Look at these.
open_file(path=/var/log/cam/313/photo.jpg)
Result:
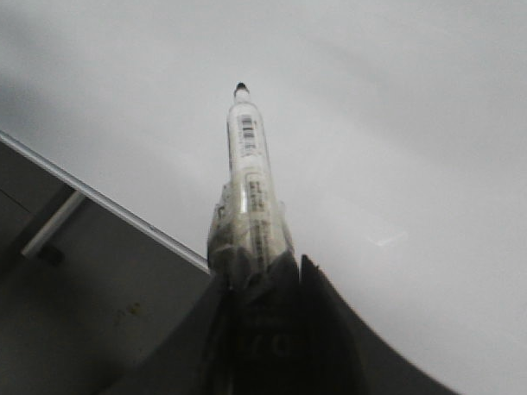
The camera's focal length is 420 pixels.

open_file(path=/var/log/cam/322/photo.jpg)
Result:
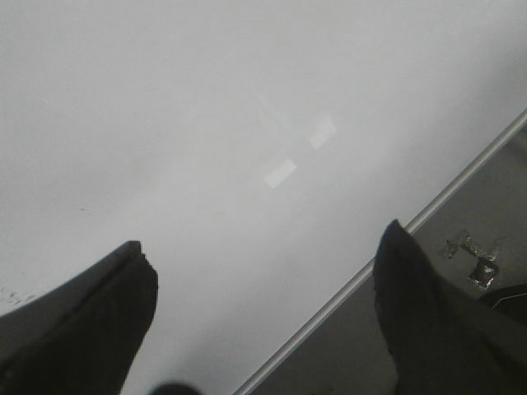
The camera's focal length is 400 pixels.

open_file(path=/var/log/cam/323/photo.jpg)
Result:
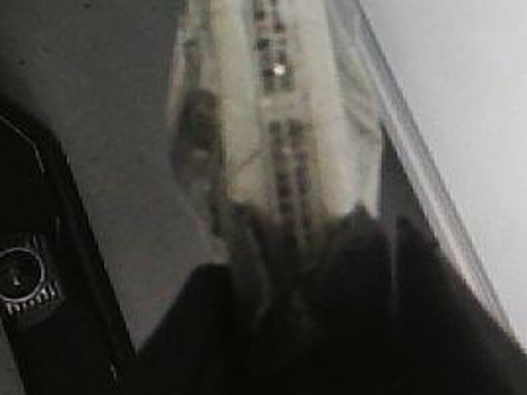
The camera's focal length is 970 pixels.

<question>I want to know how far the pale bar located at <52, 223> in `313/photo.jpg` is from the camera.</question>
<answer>1263 millimeters</answer>
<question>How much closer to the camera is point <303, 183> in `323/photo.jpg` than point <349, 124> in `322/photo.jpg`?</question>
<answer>236 millimeters</answer>
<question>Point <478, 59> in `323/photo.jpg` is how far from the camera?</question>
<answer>417 millimeters</answer>
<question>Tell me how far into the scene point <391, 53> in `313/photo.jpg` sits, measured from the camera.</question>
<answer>292 millimeters</answer>
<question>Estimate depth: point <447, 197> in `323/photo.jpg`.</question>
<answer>449 millimeters</answer>
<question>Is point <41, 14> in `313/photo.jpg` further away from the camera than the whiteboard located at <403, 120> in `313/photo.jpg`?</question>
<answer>yep</answer>
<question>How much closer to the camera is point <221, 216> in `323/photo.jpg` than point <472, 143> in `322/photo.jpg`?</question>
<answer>320 millimeters</answer>
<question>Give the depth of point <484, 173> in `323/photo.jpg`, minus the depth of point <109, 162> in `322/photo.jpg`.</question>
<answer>156 millimeters</answer>
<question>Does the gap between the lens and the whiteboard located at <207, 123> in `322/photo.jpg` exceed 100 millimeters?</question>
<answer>yep</answer>
